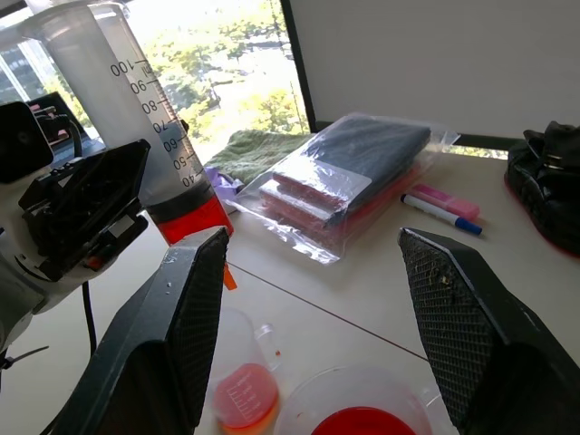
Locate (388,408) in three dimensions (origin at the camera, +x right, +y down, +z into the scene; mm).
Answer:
(71, 130, 243)

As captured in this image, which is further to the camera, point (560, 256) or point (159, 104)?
point (560, 256)

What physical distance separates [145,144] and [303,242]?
13.22 inches

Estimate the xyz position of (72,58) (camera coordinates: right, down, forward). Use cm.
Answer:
(-9.6, -7.2, 16.3)

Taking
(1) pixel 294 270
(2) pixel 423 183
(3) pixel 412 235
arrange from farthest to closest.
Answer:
(2) pixel 423 183
(1) pixel 294 270
(3) pixel 412 235

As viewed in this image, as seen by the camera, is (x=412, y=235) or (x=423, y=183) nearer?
(x=412, y=235)

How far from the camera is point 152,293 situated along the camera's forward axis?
6.7 cm

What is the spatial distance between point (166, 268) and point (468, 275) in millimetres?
60

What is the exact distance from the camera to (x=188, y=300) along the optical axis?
67 millimetres

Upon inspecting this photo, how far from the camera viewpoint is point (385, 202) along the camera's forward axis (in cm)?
52.5

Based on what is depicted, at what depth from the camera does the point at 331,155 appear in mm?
565

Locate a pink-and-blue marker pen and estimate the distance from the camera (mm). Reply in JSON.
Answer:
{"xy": [440, 207], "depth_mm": 488}

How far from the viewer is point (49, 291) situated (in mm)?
243

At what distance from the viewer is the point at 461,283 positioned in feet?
0.227

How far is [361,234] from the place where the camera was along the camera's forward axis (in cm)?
49.7

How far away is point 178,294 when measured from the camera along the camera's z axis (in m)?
0.066

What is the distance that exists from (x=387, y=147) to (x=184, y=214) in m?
0.430

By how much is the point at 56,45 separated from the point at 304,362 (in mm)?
324
